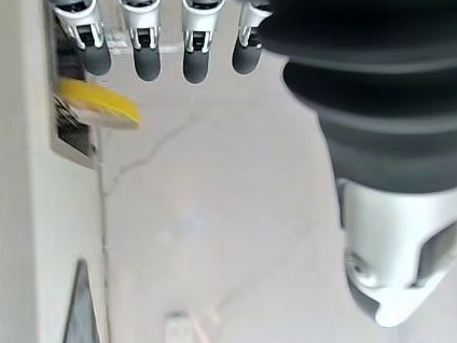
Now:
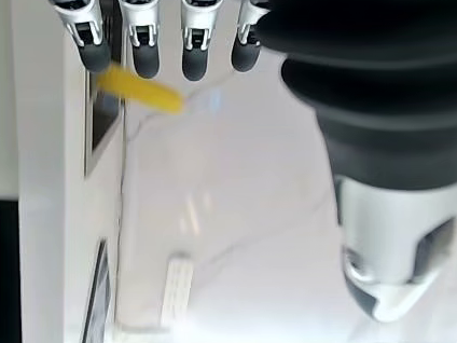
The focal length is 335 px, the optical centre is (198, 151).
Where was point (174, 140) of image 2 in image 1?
[151, 185]
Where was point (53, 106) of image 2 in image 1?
[21, 48]
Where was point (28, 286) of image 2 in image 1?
[0, 231]
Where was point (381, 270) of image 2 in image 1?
on the gripper
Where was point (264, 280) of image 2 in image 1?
[274, 330]
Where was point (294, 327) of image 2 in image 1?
out of view
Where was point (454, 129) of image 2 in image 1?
on the gripper
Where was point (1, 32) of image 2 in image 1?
out of view
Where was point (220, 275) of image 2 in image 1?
[224, 332]
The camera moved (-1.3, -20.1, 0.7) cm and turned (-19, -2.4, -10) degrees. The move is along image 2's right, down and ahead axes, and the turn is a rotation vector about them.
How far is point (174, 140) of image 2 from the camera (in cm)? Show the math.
In image 1: (151, 185)
Lens distortion: small
Corrected for the turn = (151, 185) rotated by (19, 2.4, 10) degrees = (169, 65)
Parallax in y = 65 - 140 = -75 px
Pixels from centre = 65 - 151 = -86 px
Depth = (focal length × move down - pixels from centre × move ahead) / parallax = (335 × (-20.1) - (-86) × 0.7) / (-75) = (-6733.5 - (-60.2)) / (-75) = -6673.3 / (-75) = 89.0 cm
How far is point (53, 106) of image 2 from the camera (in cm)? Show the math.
In image 1: (21, 48)
Lens distortion: small
Corrected for the turn = (21, 48) rotated by (19, 2.4, 10) degrees = (40, -125)
Parallax in y = -125 - 106 = -231 px
Pixels from centre = -125 - 151 = -276 px
Depth = (focal length × move down - pixels from centre × move ahead) / parallax = (335 × (-20.1) - (-276) × 0.7) / (-231) = (-6733.5 - (-193.2)) / (-231) = -6540.3 / (-231) = 28.3 cm
